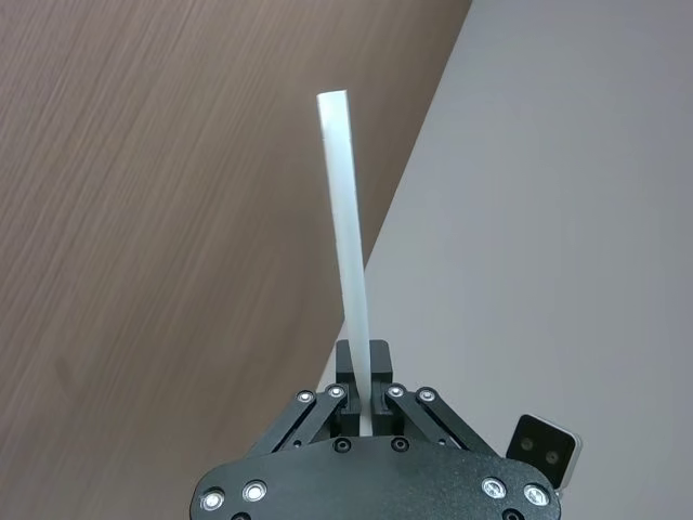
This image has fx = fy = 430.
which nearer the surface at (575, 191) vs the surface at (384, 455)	the surface at (384, 455)
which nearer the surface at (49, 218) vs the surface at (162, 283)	the surface at (49, 218)
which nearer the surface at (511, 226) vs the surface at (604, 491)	the surface at (604, 491)
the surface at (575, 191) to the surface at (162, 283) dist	64.8 centimetres
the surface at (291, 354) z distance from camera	66.4 centimetres
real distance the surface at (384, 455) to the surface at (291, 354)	55.5 centimetres
